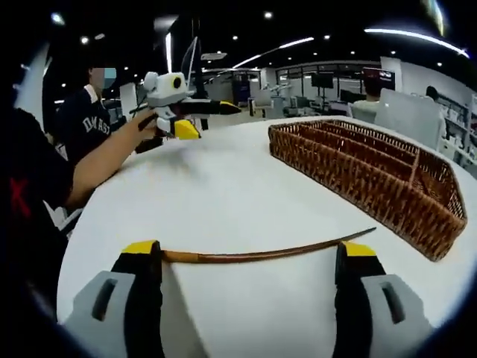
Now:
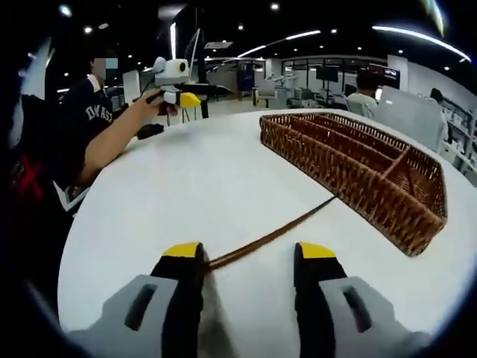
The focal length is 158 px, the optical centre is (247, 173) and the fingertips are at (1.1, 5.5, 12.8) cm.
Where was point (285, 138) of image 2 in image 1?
[300, 149]
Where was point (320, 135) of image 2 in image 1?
[334, 143]
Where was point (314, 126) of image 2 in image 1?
[326, 134]
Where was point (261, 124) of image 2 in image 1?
[271, 135]
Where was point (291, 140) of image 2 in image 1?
[307, 152]
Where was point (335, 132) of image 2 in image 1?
[349, 140]
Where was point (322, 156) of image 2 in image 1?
[345, 168]
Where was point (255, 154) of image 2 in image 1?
[265, 167]
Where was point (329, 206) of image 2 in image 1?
[356, 221]
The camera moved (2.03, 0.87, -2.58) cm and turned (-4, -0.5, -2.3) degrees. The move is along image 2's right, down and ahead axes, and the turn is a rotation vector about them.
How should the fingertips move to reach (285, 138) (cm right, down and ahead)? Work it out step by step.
In image 1: (300, 149)
Lens distortion: too large to triangulate
Depth ~ 24.3 cm
Right of the camera ~ 6.1 cm
Down from the camera ~ -5.6 cm
Offset = (right, down, depth) - fingertips = (6.1, -5.6, 24.3) - (1.1, 5.5, 12.8) = (5.0, -11.1, 11.5) cm
Would the fingertips close on that exact spot? no
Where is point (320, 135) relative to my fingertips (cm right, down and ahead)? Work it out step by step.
In image 1: (334, 143)
Lens distortion: too large to triangulate
Depth ~ 26.9 cm
Right of the camera ~ 14.0 cm
Down from the camera ~ -7.2 cm
Offset = (right, down, depth) - fingertips = (14.0, -7.2, 26.9) - (1.1, 5.5, 12.8) = (12.9, -12.7, 14.1) cm
Would the fingertips close on that exact spot? no
